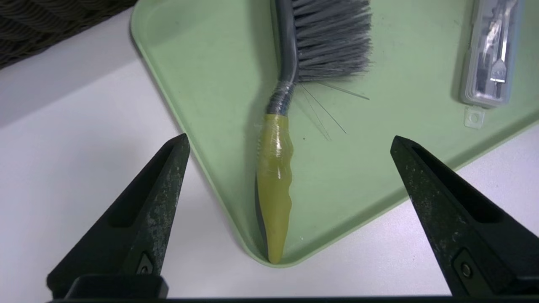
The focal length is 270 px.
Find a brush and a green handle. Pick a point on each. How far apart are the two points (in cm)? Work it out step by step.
Brush: at (321, 26), depth ≈ 20.7 cm
Green handle: at (276, 150), depth ≈ 20.8 cm
Offset in the image plane ≈ 10.1 cm
Depth offset = 20.8 - 20.7 = 0.1 cm
Total distance = √(offset in the image plane² + depth offset²) = √(10.1² + 0.1²) = 10.1 cm
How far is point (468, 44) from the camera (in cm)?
24.9
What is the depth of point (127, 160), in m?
0.23
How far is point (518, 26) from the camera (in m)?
0.25
